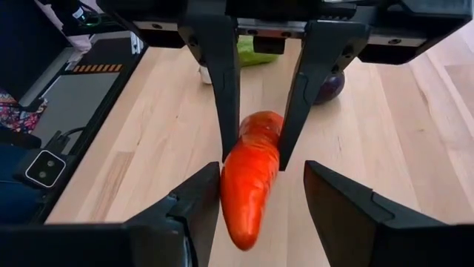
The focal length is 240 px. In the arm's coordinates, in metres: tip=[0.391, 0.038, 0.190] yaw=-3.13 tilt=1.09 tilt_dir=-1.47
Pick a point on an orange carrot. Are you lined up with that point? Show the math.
Orange carrot: at (252, 160)
Going straight down, the gripper lands at: (258, 174)
Error right in the image ≈ -0.001 m
Error up in the image ≈ -0.001 m
Image right, in the arm's axes = (cos(yaw), sin(yaw)) = (cos(-3.13), sin(-3.13)) = (-1.000, -0.012)
Image up, in the arm's axes = (-sin(yaw), cos(yaw)) = (0.012, -1.000)
Move = error right × image right + error up × image up = -0.001 × (-1.000, -0.012) + (-0.001) × (0.012, -1.000) = (0.001, 0.001) m
Goal = tip + move = (0.391, 0.038) + (0.001, 0.001) = (0.392, 0.039) m
Length of the move = √(0.001² + 0.001²) = 0.001 m
Lined up (within 0.02 m)? 0.001 < 0.02, so yes
